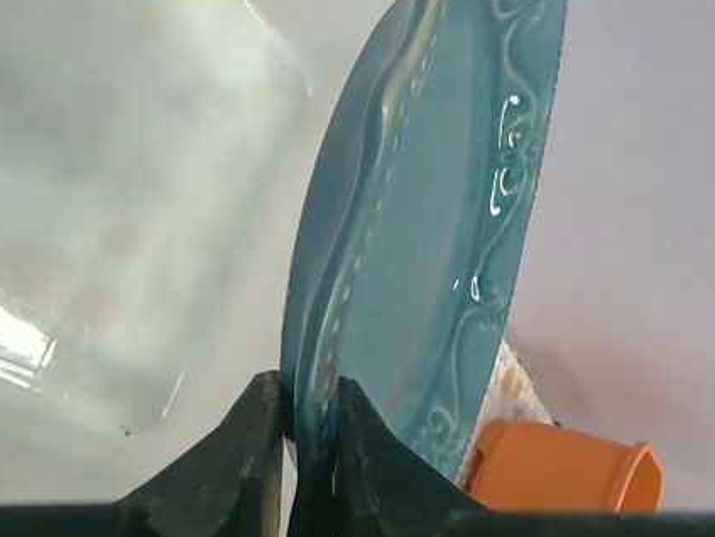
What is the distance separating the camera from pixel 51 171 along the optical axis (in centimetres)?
29.2

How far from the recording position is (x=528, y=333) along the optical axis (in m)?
0.767

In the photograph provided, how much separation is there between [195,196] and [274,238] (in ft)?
0.237

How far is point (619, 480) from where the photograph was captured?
0.671 m

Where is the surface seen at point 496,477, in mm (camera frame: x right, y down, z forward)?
(155, 234, 740)

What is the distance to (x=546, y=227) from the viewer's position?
53.9cm

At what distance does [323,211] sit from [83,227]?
220mm

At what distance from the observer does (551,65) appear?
0.218 meters

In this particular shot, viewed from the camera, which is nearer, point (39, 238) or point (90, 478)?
point (39, 238)

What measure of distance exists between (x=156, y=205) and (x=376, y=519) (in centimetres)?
29.8

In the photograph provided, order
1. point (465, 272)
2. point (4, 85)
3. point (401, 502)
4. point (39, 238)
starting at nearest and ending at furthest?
1. point (401, 502)
2. point (465, 272)
3. point (4, 85)
4. point (39, 238)

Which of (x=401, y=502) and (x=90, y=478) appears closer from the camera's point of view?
(x=401, y=502)

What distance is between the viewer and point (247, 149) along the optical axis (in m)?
0.387

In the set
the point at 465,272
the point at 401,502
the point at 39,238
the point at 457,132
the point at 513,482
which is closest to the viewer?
the point at 401,502

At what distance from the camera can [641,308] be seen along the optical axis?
0.583 m

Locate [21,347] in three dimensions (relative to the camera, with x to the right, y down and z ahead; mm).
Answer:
(-155, 36, 293)

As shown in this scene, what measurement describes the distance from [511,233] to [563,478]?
1.754 feet

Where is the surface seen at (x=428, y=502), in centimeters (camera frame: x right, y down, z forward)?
(0.8, 2.7, 7.7)

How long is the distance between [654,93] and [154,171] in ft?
0.868

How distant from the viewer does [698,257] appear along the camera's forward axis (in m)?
0.477

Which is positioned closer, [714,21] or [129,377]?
[714,21]

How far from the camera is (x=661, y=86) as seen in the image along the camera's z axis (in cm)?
35.8

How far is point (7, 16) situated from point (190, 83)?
9.7 centimetres
